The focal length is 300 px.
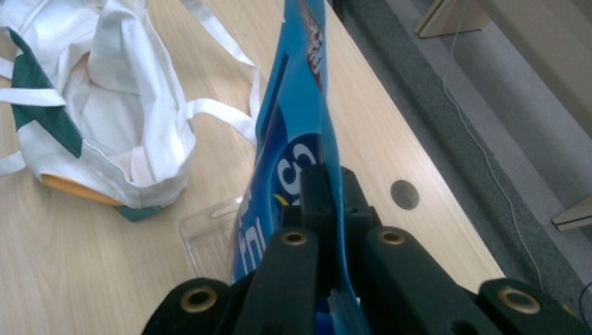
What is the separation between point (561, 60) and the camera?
1.22m

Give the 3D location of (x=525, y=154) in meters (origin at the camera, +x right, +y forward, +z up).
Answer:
(1.205, 1.577, 0.069)

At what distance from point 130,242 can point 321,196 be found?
0.34 m

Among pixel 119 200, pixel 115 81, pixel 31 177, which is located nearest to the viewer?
pixel 119 200

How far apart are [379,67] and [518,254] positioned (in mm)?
1076

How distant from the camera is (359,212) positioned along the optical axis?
0.259ft

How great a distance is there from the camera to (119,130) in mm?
401

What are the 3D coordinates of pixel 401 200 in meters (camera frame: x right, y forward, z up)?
(0.163, 0.468, -0.051)

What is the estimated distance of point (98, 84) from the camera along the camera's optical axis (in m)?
0.41

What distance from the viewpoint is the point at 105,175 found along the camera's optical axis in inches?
11.18

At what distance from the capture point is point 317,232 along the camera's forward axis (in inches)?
3.16

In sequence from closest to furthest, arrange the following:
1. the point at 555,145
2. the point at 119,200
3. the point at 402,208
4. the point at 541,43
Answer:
the point at 119,200
the point at 402,208
the point at 541,43
the point at 555,145

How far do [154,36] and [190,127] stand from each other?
132mm

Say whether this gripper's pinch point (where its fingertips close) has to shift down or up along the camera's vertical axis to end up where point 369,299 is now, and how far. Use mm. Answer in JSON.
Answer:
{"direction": "down", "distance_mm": 25}

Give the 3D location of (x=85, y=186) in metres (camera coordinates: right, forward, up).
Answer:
(-0.207, 0.298, -0.019)

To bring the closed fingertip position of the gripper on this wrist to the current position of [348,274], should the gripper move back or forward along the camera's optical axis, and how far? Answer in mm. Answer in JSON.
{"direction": "back", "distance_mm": 32}

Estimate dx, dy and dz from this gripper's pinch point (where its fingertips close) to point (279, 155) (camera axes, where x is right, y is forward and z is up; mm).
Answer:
(-16, 33, 12)

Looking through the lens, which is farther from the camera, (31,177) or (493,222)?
(493,222)

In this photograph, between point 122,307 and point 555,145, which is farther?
point 555,145

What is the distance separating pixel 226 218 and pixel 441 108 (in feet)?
4.88

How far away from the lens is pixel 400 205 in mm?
463

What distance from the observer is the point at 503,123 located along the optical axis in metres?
1.63

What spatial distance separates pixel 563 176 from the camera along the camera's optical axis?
1.58 metres

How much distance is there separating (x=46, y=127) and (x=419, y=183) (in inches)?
19.40

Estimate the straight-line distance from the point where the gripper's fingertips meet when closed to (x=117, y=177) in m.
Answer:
0.24

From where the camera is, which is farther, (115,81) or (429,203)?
(429,203)

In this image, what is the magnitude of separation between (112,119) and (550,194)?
6.190 feet
